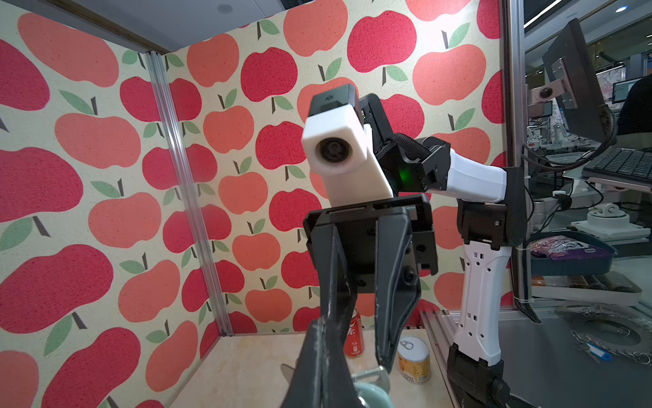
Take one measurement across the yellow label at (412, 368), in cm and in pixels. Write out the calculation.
Actual size ≈ 6.9 cm
Edges: (400, 367), (430, 370)
Size in the image = √((430 − 400)² + (370 − 367)²) = 30 px
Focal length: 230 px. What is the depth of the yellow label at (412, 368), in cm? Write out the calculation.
Distance = focal length × actual size / size in the image = 230 × 6.9 / 30 = 52.9 cm
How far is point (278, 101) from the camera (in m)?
0.73
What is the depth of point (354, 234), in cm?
16.3
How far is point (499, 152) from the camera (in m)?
0.65
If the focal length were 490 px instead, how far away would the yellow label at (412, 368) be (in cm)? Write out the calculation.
Distance = focal length × actual size / size in the image = 490 × 6.9 / 30 = 112.7 cm
